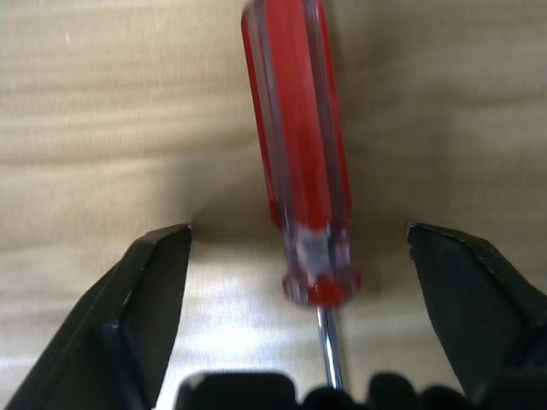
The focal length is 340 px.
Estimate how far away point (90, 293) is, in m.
0.07
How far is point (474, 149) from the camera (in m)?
0.10
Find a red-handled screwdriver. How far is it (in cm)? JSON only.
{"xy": [297, 154], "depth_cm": 8.2}
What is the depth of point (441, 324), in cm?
8.3
